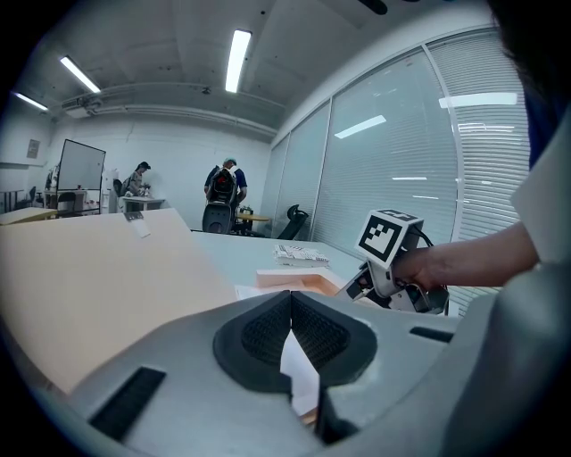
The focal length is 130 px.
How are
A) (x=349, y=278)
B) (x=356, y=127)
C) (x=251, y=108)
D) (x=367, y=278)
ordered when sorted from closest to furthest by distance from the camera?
(x=367, y=278), (x=349, y=278), (x=356, y=127), (x=251, y=108)

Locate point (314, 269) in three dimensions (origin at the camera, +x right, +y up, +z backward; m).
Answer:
(0.088, -0.137, -0.420)

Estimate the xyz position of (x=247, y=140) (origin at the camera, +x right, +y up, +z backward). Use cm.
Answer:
(-102.5, 223.1, -305.2)

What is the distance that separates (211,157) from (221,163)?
29.1 cm

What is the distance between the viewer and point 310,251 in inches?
27.32

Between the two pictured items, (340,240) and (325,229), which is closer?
(340,240)

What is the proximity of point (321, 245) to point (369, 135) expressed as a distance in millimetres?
929

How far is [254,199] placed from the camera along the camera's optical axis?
10.825 feet

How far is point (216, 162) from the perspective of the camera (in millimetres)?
2854

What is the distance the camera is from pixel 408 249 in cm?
14.2

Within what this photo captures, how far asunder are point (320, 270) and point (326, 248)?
1.912 ft

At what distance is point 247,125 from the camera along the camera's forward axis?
2.597m

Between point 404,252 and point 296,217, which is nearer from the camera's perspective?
point 404,252

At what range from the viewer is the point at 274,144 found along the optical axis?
2.934 metres

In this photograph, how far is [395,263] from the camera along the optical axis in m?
0.149

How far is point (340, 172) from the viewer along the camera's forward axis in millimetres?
1057

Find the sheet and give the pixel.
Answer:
[299,376]

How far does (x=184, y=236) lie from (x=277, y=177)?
7.907 feet
